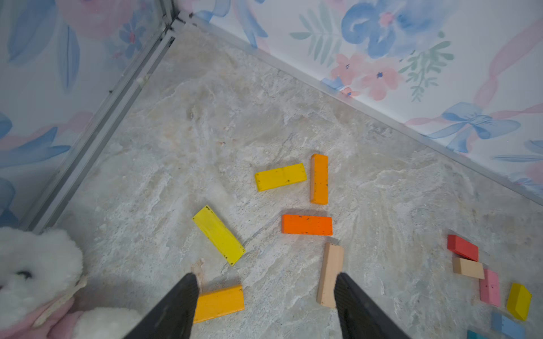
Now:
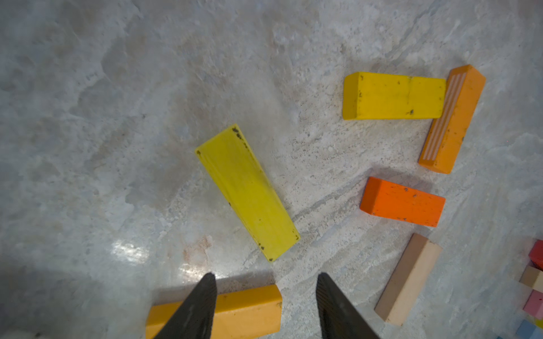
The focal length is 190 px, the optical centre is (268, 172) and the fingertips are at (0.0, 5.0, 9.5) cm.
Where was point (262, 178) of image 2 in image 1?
[221, 224]
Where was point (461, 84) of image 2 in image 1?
[313, 162]
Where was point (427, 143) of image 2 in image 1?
[310, 192]
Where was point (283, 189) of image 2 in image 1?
[235, 229]
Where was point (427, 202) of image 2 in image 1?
[318, 221]
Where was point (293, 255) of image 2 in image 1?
[248, 264]
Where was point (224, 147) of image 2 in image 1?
[203, 215]
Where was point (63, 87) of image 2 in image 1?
[147, 207]
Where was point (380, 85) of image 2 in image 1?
[268, 175]
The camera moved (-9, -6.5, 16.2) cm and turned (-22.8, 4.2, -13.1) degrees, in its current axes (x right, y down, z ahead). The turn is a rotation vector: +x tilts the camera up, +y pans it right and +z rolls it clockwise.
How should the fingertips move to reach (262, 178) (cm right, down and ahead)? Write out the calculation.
Same point in image 1: (221, 224)
Lens distortion: small
Without the rotation = (221, 224) rotated by (22.8, -4.2, 13.1) degrees = (205, 134)
Parallax in x = 205 - 262 = -57 px
Pixels from centre = 205 - 268 = -63 px
Depth = (focal length * move right - pixels from centre * move ahead) / parallax = (190 * (-9) - (-63) * 16.2) / (-57) = (-1710 - (-1020.6)) / (-57) = -689.4 / (-57) = 12.1 cm
Right of the camera = (x - centre x) * depth / focal length = (262 - 268) * 12.1 / 190 = -0.4 cm
Down from the camera = (y - centre y) * depth / focal length = (178 - 172) * 12.1 / 190 = 0.4 cm
From the fingertips = (right, down, depth) - fingertips = (-0.4, 0.4, 12.1) - (0.0, 5.0, 9.5) = (-0.4, -4.6, 2.6) cm
Would closing now pinch that exact spot? no
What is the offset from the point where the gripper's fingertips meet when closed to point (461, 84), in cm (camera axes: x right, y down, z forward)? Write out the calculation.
Same point in image 1: (313, 162)
Lens distortion: small
Without the rotation = (313, 162) rotated by (22.8, -4.2, 13.1) degrees = (312, 92)
Parallax in x = 312 - 461 = -149 px
Pixels from centre = 312 - 268 = 44 px
Depth = (focal length * move right - pixels from centre * move ahead) / parallax = (190 * (-9) - 44 * 16.2) / (-149) = (-1710 - 712.8) / (-149) = -2422.8 / (-149) = 16.3 cm
Right of the camera: about 16.6 cm
Down from the camera: about -7.1 cm
From the fingertips = (right, down, depth) - fingertips = (16.6, -7.1, 16.3) - (0.0, 5.0, 9.5) = (16.6, -12.1, 6.8) cm
Would closing now pinch that exact spot? no
